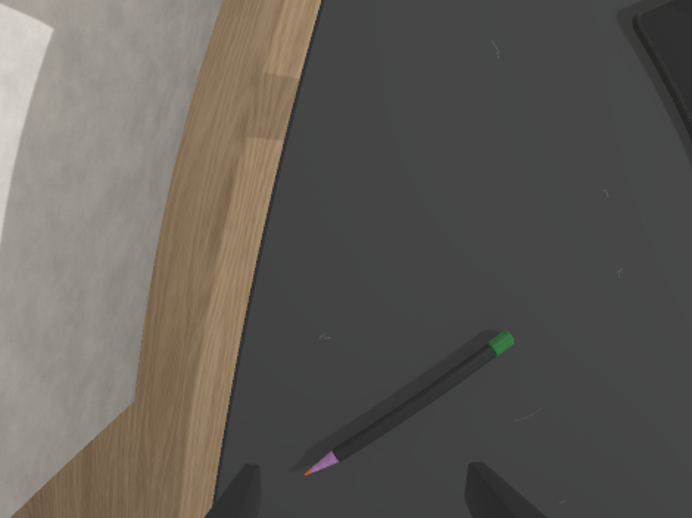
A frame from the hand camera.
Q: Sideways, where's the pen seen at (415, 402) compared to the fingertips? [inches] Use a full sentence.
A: The lateral move that lines the hand up with the pen seen at (415, 402) is 1.2 in to the right.
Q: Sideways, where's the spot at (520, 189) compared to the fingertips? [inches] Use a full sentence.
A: The lateral move that lines the hand up with the spot at (520, 189) is 3.3 in to the right.
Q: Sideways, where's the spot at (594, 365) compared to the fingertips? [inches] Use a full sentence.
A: The lateral move that lines the hand up with the spot at (594, 365) is 5.2 in to the right.
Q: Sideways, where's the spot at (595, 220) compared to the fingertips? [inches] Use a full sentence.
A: The lateral move that lines the hand up with the spot at (595, 220) is 5.1 in to the right.
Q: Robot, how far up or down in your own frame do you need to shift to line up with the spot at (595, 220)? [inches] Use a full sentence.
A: Aligning the fingers with the spot at (595, 220), as seen in the wrist camera, takes a vertical move of 3.2 in up.
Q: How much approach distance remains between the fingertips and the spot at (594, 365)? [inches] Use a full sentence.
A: Along where the gripper points, the separation between its tips and the spot at (594, 365) is 4.0 in.
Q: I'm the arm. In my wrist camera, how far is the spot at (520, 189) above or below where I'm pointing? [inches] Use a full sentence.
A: Relative to where the jaws point in the wrist view, the spot at (520, 189) is 3.7 in up.
